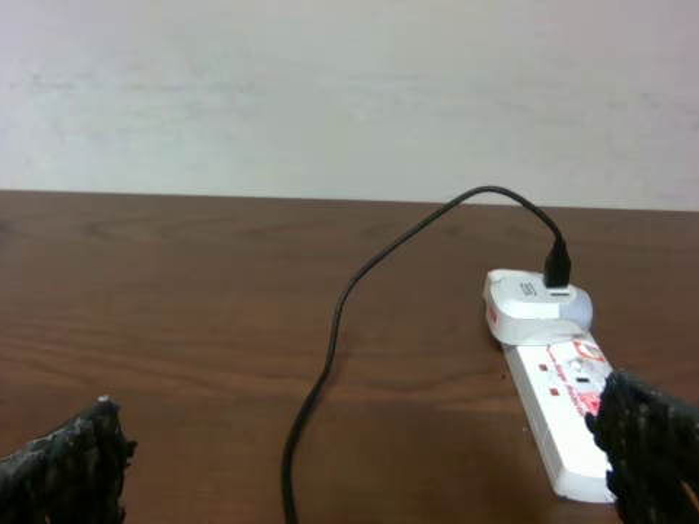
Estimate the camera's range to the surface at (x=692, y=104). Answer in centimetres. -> Roughly 53.8 cm.
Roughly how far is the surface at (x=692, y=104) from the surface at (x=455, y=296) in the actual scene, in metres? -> Somewhere around 0.379 m.
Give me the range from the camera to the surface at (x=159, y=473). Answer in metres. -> About 0.273 m.
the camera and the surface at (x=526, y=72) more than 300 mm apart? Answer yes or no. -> yes
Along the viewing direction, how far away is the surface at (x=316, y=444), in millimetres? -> Depth: 291 mm.
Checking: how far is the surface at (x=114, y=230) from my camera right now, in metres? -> Somewhere near 0.542 m.
